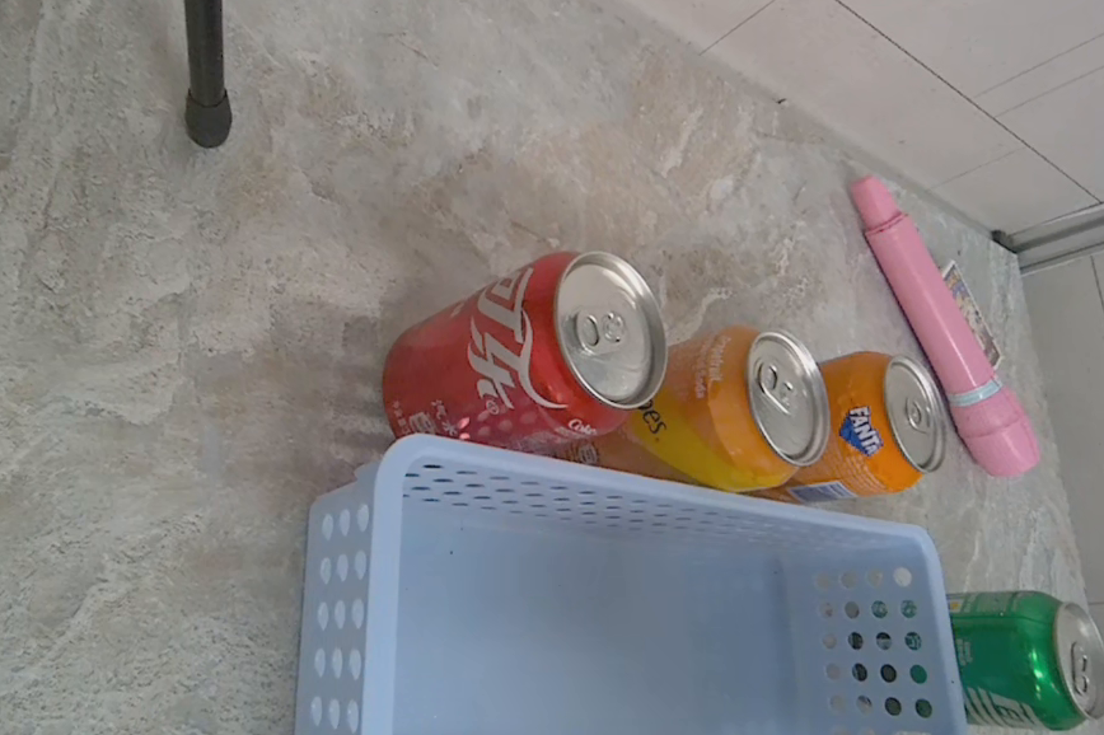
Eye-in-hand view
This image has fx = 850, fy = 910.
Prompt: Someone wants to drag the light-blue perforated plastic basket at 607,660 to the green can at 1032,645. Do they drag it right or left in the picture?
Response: right

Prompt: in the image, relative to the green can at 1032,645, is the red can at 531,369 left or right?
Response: left

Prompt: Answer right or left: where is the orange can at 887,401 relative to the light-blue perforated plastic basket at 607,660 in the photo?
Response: right

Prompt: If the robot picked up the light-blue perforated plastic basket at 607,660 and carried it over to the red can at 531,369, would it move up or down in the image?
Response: up

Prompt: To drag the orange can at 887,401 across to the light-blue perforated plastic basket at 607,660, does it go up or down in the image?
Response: down

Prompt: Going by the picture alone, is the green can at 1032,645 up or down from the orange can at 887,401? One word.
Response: down

